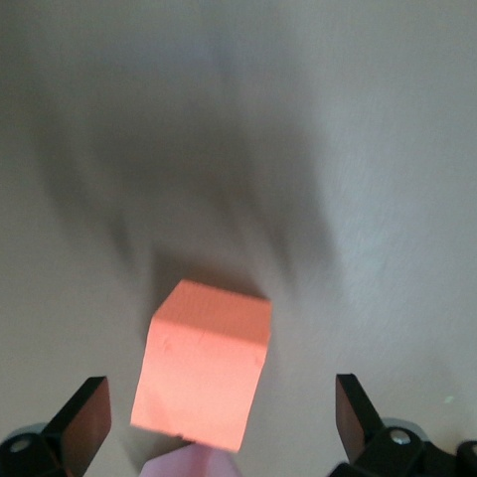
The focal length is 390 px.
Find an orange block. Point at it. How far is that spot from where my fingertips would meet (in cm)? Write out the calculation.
Where the fingertips would meet: pixel (223, 380), depth: about 16.4 cm
Orange block: pixel (210, 333), depth: about 18.4 cm
Ahead = object depth - fingertip depth = 18.4 - 16.4 = 2.0 cm
Right of the fingertips: about -0.8 cm
Down from the fingertips: about -1.5 cm
Total distance = sqrt(ahead^2 + right^2 + down^2) = sqrt(2.0^2 + (-0.8)^2 + (-1.5)^2) = 2.6 cm
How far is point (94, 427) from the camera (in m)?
0.13
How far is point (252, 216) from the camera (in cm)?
22.4
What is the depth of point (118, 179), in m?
0.23
